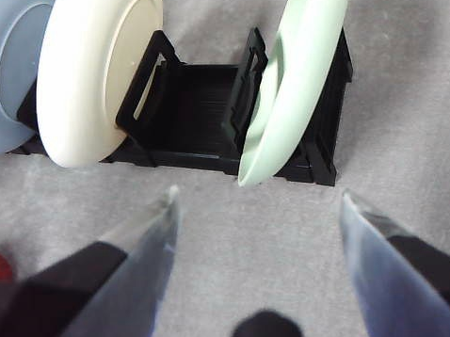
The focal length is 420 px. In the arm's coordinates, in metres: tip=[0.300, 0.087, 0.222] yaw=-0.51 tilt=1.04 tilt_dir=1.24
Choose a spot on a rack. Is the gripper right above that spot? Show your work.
Rack: at (186, 116)
Where the gripper would land: (341, 332)
Error right in the picture ≈ -0.134 m
Error up in the picture ≈ 0.203 m
Picture right, in the arm's axes = (cos(yaw), sin(yaw)) = (cos(-0.51), sin(-0.51)) = (0.873, -0.488)
Picture up, in the arm's axes = (-sin(yaw), cos(yaw)) = (0.488, 0.873)
Move = error right × picture right + error up × picture up = -0.134 × (0.873, -0.488) + 0.203 × (0.488, 0.873) = (-0.018, 0.243) m
New position = tip + move = (0.300, 0.087) + (-0.018, 0.243) = (0.282, 0.330) m
Distance to move = √((-0.018)² + 0.243²) = 0.244 m
Lined up (within 0.02 m)? 0.244 ≥ 0.02, so no
